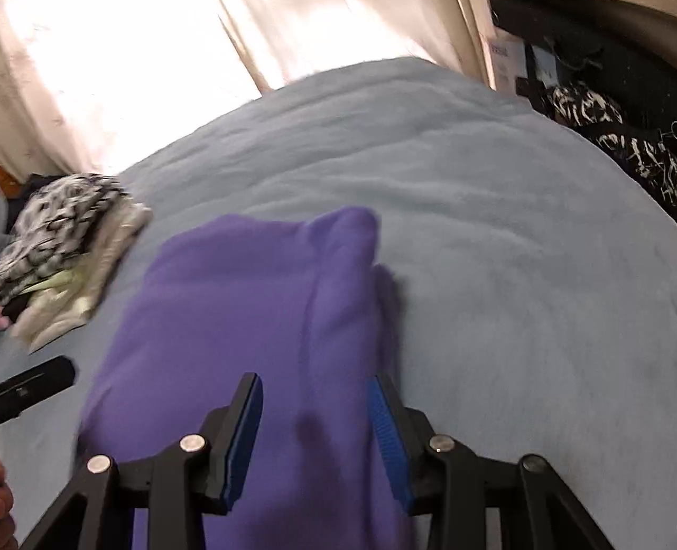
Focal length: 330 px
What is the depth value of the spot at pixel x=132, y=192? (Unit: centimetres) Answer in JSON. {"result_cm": 75}
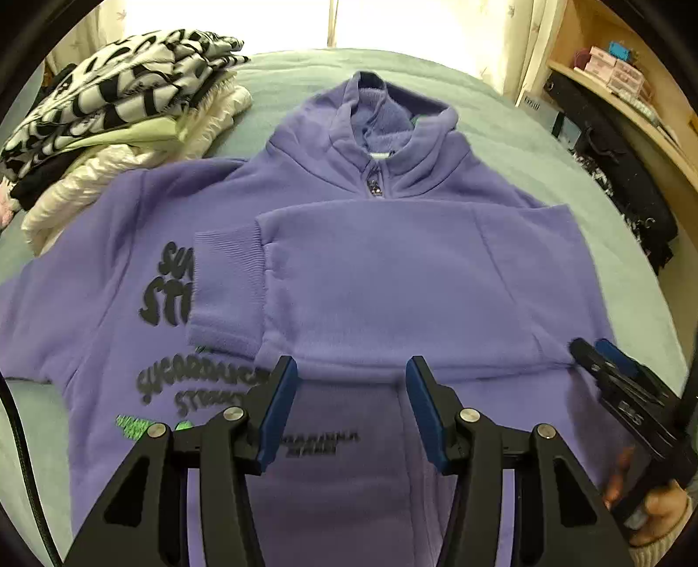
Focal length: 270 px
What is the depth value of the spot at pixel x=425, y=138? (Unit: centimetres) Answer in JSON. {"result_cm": 24}
